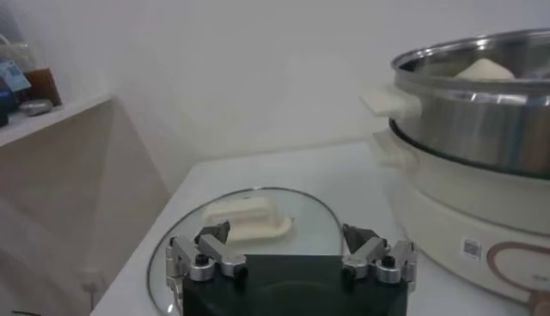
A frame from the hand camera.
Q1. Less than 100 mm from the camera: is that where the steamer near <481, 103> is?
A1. no

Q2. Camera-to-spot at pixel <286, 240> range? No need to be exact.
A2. 408 mm from the camera.

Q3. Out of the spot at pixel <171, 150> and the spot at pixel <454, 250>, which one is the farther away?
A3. The more distant is the spot at pixel <171, 150>.

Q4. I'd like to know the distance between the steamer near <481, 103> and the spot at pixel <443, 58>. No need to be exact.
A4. approx 207 mm

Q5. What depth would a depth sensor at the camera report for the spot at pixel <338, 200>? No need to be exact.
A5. That's 475 mm.

